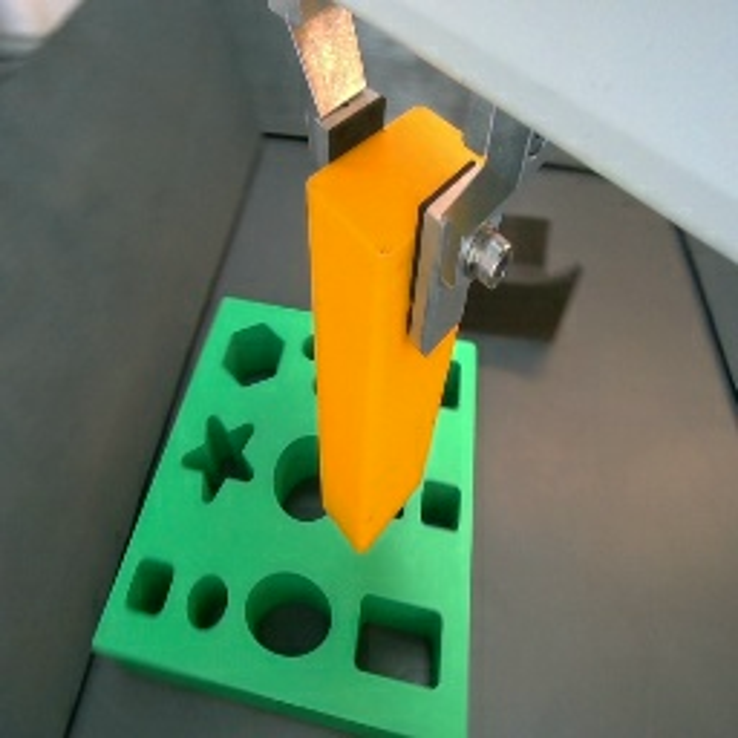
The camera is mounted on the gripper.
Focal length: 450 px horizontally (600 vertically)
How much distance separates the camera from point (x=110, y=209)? Approximately 0.403 m.
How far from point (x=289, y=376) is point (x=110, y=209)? Approximately 0.203 m.
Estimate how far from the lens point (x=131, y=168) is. Approximately 0.428 m.
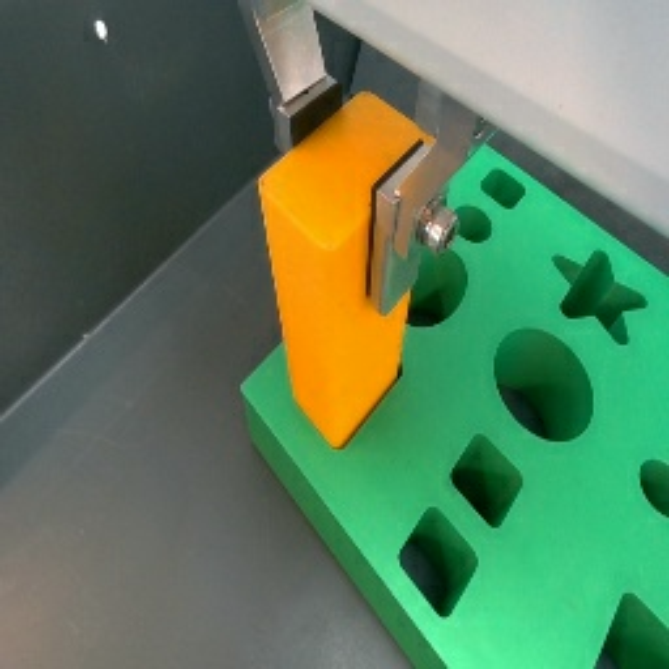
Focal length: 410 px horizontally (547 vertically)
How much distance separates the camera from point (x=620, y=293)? Approximately 0.257 m.
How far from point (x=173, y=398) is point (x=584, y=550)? Approximately 0.232 m.
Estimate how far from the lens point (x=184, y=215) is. Approximately 0.307 m.
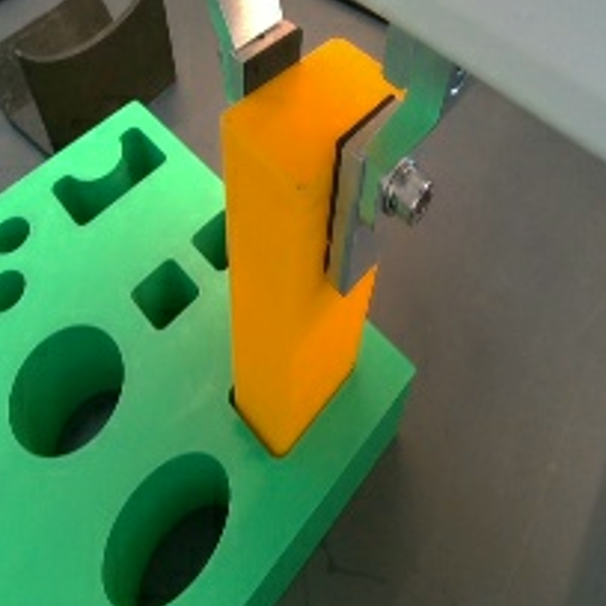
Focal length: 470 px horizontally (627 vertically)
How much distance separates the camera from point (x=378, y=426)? Approximately 0.206 m.
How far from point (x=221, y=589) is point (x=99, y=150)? Approximately 0.207 m.
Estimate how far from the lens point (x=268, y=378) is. Approximately 0.169 m.
